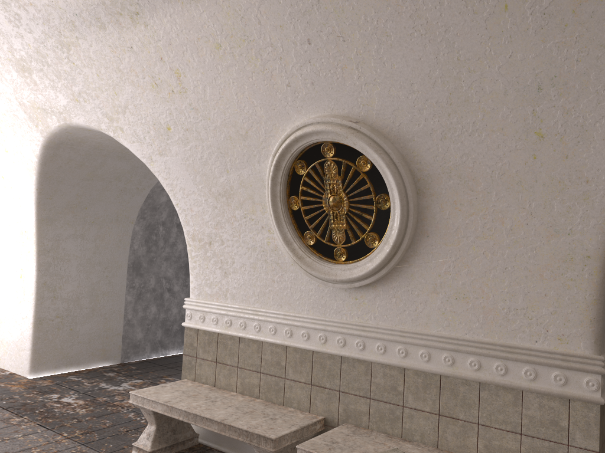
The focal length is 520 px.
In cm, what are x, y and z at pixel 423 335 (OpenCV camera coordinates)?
(80, 72, 346)

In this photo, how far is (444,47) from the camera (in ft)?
9.61

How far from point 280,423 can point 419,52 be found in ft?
8.54

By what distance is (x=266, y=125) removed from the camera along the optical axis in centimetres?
388

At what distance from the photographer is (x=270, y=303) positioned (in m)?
4.24

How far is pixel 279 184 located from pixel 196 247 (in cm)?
122

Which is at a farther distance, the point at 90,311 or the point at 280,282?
the point at 90,311

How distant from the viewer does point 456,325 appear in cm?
335

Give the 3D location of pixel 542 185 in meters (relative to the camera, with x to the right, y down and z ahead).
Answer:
(1.35, -0.23, 2.95)

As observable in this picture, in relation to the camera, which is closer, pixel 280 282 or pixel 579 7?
pixel 579 7

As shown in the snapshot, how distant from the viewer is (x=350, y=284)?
372cm

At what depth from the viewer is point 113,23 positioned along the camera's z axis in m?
4.02

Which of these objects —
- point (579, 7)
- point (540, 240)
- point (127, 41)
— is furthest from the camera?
point (127, 41)

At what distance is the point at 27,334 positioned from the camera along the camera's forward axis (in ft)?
21.1

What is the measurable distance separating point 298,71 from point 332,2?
0.54 meters

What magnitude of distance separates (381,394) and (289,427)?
0.67 meters

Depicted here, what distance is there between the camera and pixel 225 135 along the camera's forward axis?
13.6 ft

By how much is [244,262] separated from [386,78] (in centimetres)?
197

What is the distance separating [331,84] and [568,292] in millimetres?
1913

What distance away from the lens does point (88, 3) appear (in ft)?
13.0

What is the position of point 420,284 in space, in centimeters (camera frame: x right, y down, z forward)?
(78, 39, 349)

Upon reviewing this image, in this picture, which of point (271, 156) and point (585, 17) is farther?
point (271, 156)

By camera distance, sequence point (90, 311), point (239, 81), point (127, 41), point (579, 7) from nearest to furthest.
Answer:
point (579, 7) < point (239, 81) < point (127, 41) < point (90, 311)
